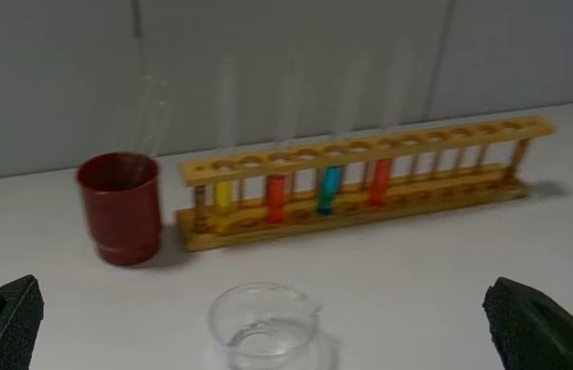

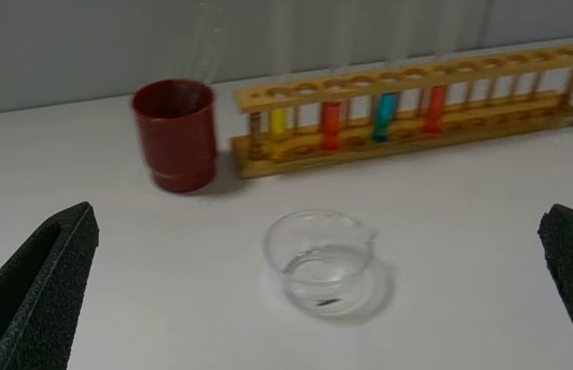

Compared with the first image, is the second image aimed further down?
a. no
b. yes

b

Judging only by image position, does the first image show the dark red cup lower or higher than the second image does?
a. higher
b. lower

b

